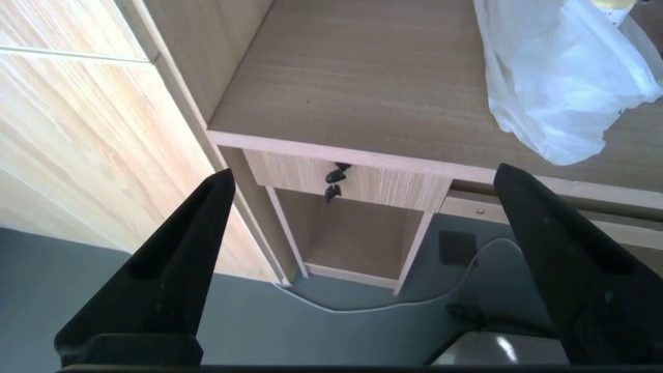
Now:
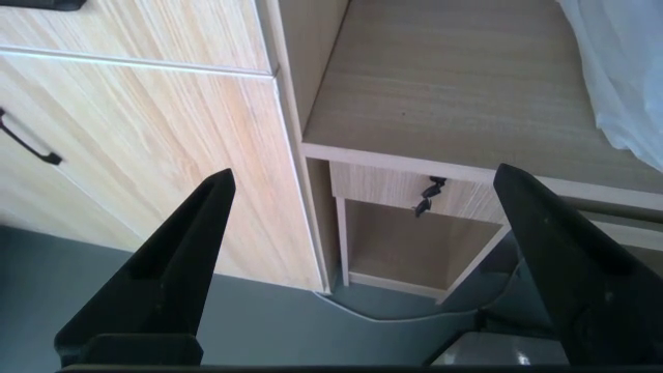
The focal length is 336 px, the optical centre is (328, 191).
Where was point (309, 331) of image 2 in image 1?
[268, 322]
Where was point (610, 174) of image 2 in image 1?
[496, 156]
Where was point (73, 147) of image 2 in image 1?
[1, 139]
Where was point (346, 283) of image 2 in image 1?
[305, 274]
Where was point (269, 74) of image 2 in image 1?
[147, 61]
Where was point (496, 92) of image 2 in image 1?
[401, 80]
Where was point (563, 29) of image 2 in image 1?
[477, 20]
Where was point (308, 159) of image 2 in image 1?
[221, 147]
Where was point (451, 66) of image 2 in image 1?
[362, 56]
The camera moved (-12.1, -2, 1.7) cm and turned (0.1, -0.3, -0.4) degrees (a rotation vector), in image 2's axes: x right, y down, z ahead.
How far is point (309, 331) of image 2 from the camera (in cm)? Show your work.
In image 1: (268, 322)
Lens distortion: small
Without the rotation = (268, 322) rotated by (-0.1, 0.3, 0.4) degrees = (269, 322)
Shift in x = 269 - 309 = -40 px
Pixels from centre = 269 - 328 = -59 px
Depth = (focal length · move right - pixels from centre · move ahead) / shift = (336 · (-12.1) - (-59) · 1.7) / (-40) = (-4065.6 - (-100.3)) / (-40) = -3965.3 / (-40) = 99.1 cm
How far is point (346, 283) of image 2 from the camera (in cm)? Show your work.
In image 1: (305, 274)
Lens distortion: small
Without the rotation = (305, 274) rotated by (-0.1, 0.3, 0.4) degrees = (306, 274)
Shift in x = 306 - 346 = -40 px
Pixels from centre = 306 - 328 = -22 px
Depth = (focal length · move right - pixels from centre · move ahead) / shift = (336 · (-12.1) - (-22) · 1.7) / (-40) = (-4065.6 - (-37.4)) / (-40) = -4028.2 / (-40) = 100.7 cm
